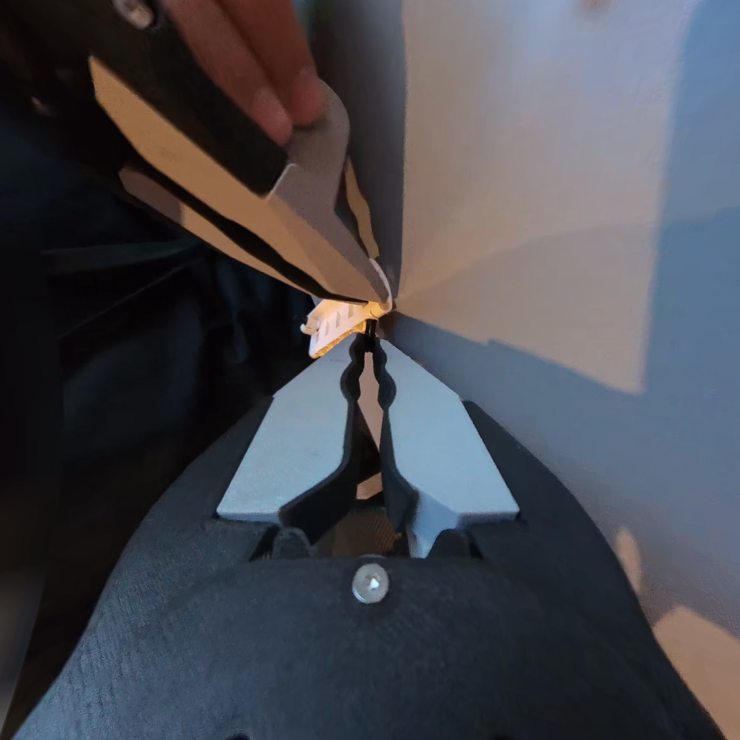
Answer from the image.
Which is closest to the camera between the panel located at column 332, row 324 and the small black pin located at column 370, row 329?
small black pin
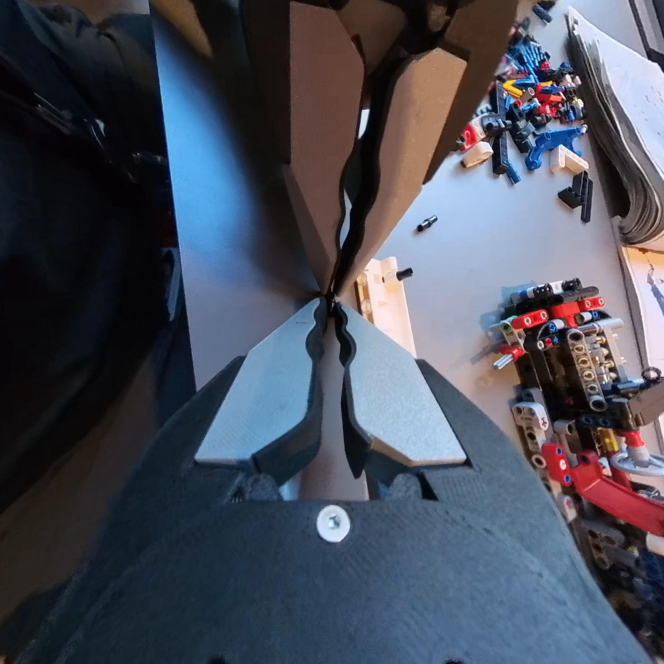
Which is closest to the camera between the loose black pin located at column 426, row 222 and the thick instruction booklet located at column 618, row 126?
loose black pin
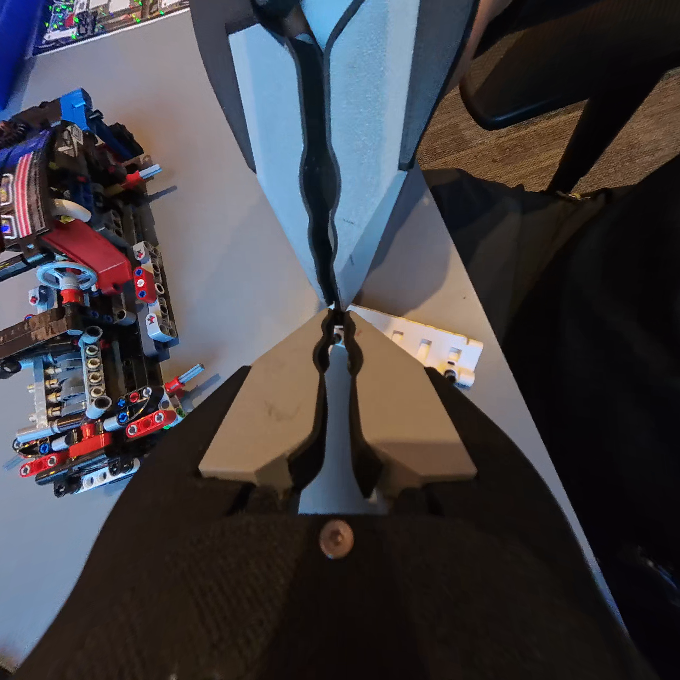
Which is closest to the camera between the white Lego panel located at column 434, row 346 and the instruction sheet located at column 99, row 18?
white Lego panel
